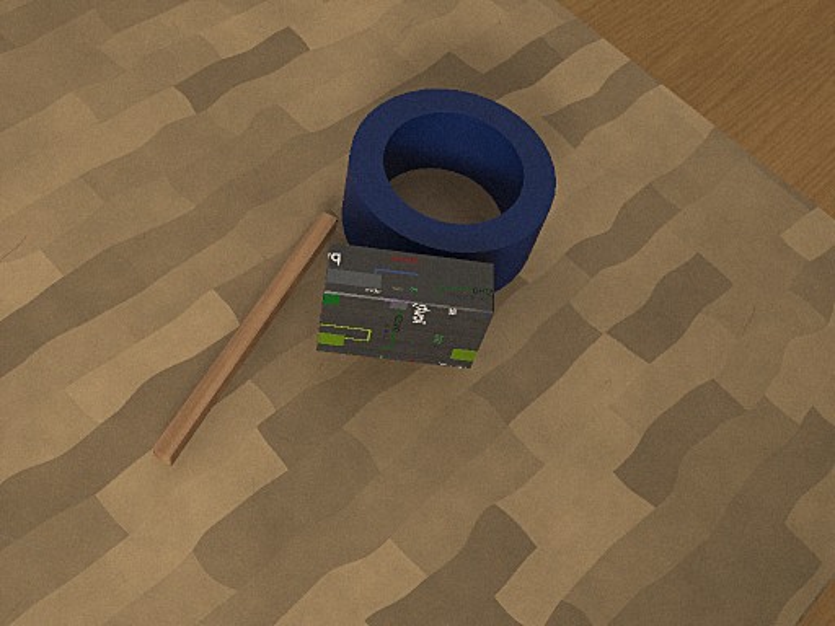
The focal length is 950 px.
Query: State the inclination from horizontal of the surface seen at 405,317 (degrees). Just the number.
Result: 90
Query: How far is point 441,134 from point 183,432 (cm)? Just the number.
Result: 22
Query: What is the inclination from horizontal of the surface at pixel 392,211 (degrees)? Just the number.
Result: 0
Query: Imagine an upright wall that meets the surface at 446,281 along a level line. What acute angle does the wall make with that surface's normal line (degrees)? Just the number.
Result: 0
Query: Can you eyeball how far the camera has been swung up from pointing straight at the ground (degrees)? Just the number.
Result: 32
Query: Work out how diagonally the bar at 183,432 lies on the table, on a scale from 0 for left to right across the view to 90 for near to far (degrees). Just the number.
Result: 64
